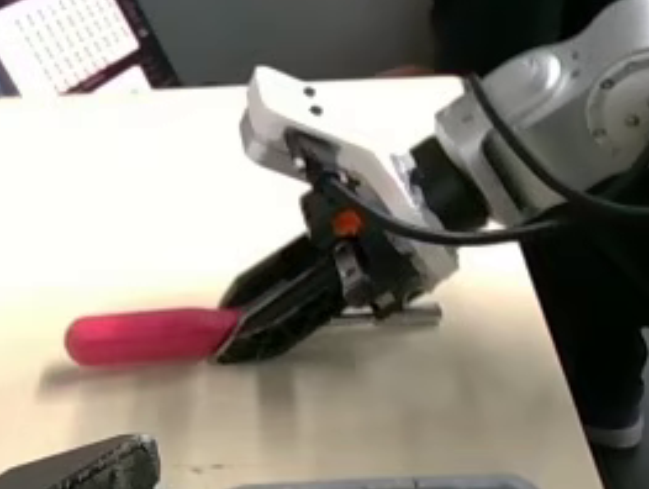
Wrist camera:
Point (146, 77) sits 1.22 m from the camera.
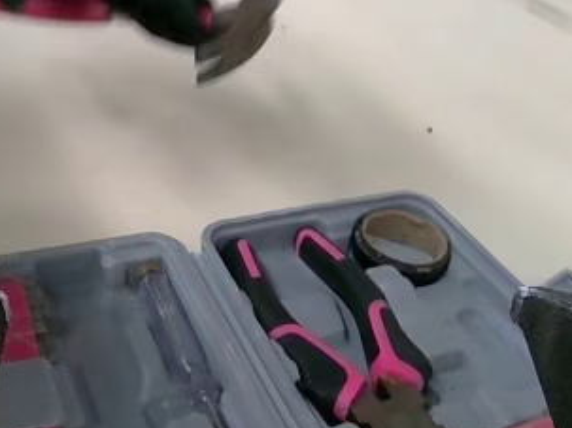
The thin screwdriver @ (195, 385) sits 0.25 m from the camera.
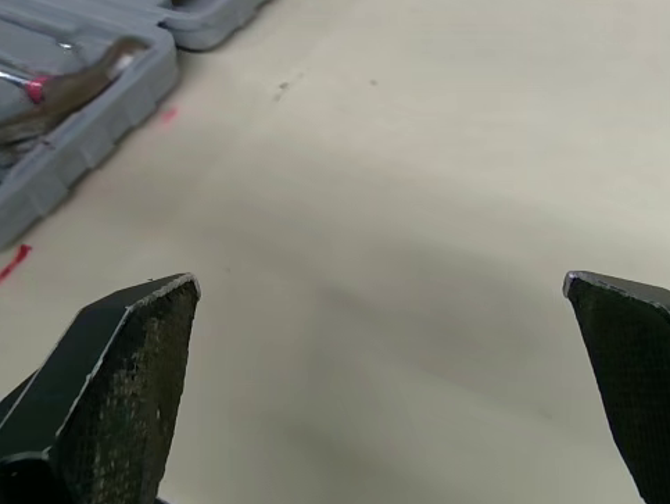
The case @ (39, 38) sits 0.24 m from the camera.
